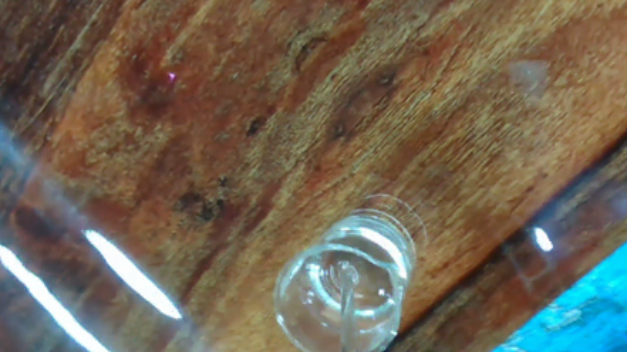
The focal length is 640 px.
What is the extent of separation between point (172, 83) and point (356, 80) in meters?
0.157

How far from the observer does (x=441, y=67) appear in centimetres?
49.0

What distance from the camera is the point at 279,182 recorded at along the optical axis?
54.2 cm

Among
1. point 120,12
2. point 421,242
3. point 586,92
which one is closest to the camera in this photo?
point 586,92

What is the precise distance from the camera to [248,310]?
0.571m

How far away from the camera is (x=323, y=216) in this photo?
0.537 meters

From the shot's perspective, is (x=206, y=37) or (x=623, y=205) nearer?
(x=623, y=205)

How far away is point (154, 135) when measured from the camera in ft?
1.852

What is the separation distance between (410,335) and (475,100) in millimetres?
204

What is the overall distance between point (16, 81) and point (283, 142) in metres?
0.248

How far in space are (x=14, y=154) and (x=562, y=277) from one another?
0.489m

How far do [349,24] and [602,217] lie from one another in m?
0.244

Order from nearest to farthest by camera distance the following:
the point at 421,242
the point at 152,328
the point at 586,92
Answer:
the point at 586,92, the point at 421,242, the point at 152,328

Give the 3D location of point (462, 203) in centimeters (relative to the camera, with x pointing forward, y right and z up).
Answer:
(50.4, 11.9, -2.2)

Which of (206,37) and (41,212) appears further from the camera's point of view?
(41,212)

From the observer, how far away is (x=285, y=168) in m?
0.539

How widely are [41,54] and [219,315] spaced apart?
274 mm

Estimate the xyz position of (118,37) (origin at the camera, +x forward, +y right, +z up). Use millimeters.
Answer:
(557, -162, 115)

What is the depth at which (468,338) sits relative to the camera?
522mm

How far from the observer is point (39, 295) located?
0.626 metres

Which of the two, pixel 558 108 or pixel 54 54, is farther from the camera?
pixel 54 54

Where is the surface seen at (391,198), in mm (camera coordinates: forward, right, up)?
(519, 64, -18)

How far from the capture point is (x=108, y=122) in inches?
22.57
